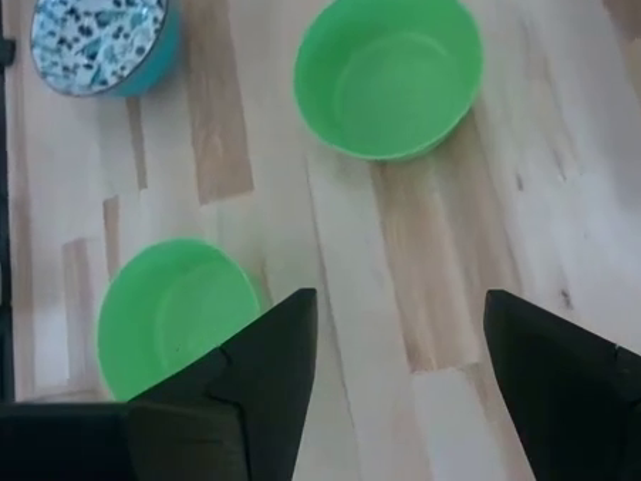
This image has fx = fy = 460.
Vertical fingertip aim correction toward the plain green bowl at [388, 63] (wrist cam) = Up.
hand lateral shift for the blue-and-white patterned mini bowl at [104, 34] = 223 millimetres to the left.
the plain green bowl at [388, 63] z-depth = 327 millimetres.
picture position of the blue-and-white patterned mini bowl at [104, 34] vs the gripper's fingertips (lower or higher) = Higher.
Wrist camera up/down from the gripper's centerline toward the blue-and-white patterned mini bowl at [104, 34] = Up.
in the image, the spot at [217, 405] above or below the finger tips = Below.
